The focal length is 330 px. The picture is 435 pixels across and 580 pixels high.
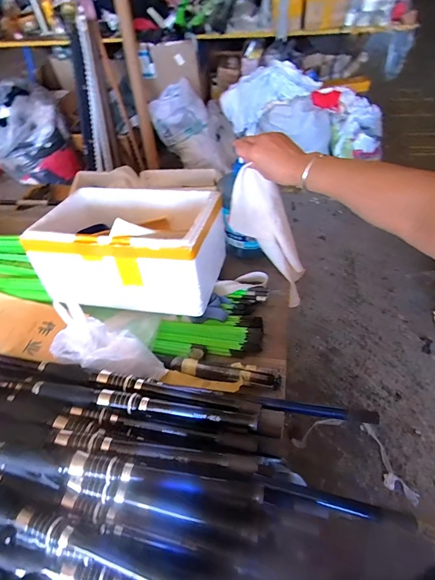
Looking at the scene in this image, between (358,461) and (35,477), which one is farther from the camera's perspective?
(358,461)

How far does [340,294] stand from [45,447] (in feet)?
4.895

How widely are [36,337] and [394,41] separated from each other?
2.491m

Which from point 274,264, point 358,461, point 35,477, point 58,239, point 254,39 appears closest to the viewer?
point 35,477

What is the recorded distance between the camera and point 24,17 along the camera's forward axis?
2.012m

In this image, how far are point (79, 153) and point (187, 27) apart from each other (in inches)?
39.81

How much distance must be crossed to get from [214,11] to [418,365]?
212.7 centimetres

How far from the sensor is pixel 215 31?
6.111ft

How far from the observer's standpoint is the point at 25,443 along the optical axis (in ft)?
1.415

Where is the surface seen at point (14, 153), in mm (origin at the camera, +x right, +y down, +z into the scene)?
(-1261, -846, 2073)

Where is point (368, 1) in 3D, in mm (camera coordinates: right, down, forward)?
(804, -1536, 1776)

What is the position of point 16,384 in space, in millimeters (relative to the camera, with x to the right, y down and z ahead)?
(-316, 148, 523)

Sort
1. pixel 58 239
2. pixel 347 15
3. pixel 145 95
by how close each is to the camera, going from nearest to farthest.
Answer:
pixel 58 239
pixel 347 15
pixel 145 95

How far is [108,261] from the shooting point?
58.6cm

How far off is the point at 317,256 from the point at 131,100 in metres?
1.521

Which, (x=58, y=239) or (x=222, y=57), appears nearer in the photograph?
(x=58, y=239)

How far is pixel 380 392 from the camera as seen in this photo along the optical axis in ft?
4.406

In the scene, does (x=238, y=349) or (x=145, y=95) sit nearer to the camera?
(x=238, y=349)

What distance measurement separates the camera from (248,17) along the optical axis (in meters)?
1.787

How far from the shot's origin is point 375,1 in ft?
5.862

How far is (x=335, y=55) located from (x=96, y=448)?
2.467 m

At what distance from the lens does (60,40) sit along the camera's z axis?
6.679 feet

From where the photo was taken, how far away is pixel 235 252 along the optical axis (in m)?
0.792
